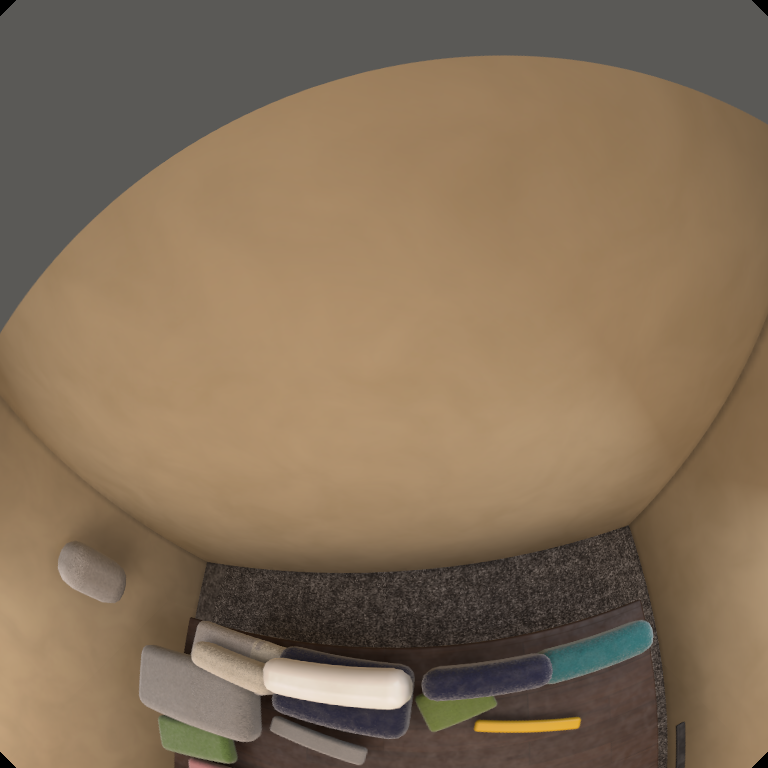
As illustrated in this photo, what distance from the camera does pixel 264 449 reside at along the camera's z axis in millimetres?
971

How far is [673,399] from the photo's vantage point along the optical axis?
80.4 cm

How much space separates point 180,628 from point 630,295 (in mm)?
3376

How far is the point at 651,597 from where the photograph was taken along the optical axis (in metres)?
1.26

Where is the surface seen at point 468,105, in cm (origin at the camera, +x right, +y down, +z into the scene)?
(13.2, -43.6, 35.5)

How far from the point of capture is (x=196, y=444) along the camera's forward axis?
38.35 inches

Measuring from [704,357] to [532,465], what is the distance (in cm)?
73.7

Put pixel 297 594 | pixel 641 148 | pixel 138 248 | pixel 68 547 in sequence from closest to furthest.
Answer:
1. pixel 641 148
2. pixel 138 248
3. pixel 68 547
4. pixel 297 594

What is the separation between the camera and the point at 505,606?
1.65 metres

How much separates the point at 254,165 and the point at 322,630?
253.5cm

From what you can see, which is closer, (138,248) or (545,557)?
(138,248)

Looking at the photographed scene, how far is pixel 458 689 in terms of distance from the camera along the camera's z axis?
721 mm

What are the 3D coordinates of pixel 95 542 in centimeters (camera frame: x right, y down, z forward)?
(-192.7, 105.9, 132.9)

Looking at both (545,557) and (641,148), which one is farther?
(545,557)

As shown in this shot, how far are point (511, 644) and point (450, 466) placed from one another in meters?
0.94

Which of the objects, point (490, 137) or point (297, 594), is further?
point (297, 594)

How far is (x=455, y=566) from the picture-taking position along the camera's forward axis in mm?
1955

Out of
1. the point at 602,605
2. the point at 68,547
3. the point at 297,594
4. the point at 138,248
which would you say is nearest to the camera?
the point at 138,248

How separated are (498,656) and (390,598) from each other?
1.06 m

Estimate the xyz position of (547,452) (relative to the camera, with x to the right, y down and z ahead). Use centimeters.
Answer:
(55.7, 23.4, 97.9)

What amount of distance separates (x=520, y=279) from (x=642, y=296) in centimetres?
34.1

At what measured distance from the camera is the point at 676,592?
101.8 centimetres

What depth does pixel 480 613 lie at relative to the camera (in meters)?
1.66
